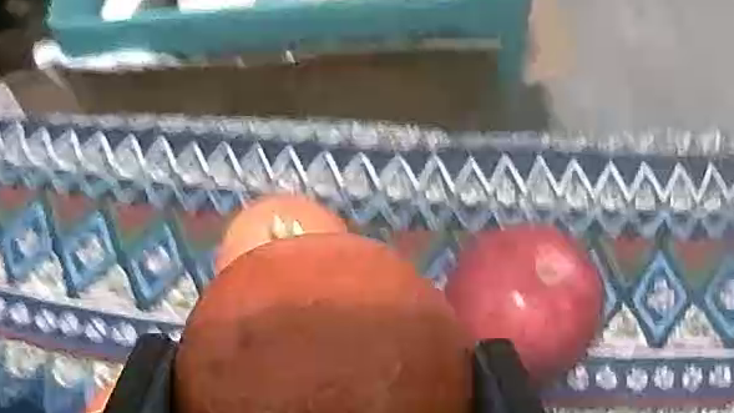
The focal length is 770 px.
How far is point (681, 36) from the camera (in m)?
0.960
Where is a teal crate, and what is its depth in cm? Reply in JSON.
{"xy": [482, 10], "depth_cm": 52.1}
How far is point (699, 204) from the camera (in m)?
0.355
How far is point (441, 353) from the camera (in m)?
0.105
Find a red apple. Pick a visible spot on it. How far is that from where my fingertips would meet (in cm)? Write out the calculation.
Where the fingertips would meet: pixel (329, 380), depth ≈ 12.9 cm
Red apple: pixel (525, 286), depth ≈ 29.7 cm
Forward = object depth - fingertip depth = 29.7 - 12.9 = 16.8 cm
Right of the fingertips ≈ 8.0 cm
Down from the fingertips ≈ 1.1 cm
Total distance = sqrt(forward^2 + right^2 + down^2) = sqrt(16.8^2 + 8.0^2 + 1.1^2) = 18.6 cm
